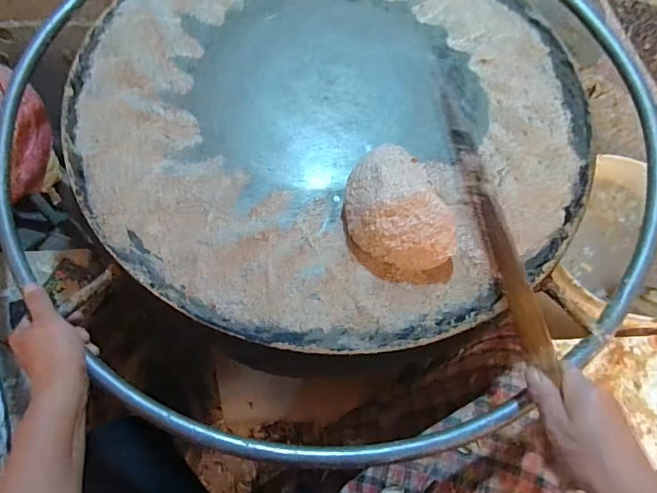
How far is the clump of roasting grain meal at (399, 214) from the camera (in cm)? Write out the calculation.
Edge pixels: (395, 145), (395, 282)
Actual size ≈ 14.0 cm
Size in pixels = 282 - 145 = 137 px
Focal length ≈ 450 px
Depth = focal length * actual size / size in pixels = 450 * 14.0 / 137 = 46.0 cm
